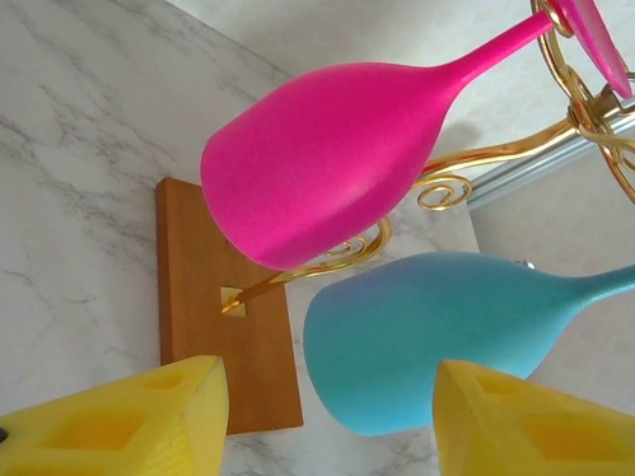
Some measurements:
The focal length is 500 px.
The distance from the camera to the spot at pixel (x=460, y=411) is 77 mm.
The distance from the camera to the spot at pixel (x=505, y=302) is 198 mm.
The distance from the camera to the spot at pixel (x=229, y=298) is 423 mm.
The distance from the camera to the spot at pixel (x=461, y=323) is 200 mm.
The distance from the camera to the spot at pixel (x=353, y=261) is 365 mm.
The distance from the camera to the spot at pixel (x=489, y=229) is 932 mm.
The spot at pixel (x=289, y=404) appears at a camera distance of 423 mm.
